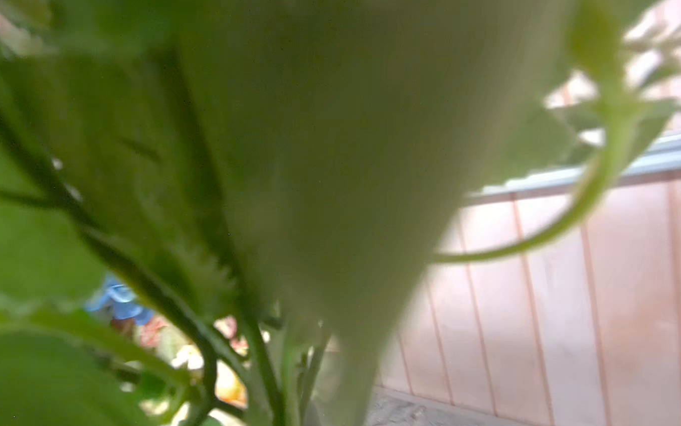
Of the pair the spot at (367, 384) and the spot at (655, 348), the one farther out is the spot at (655, 348).
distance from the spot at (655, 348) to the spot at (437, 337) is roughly 267 mm
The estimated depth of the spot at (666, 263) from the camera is 450 mm.
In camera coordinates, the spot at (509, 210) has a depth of 515 mm.
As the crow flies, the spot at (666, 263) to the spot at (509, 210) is 160 mm.
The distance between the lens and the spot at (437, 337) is 631 mm.
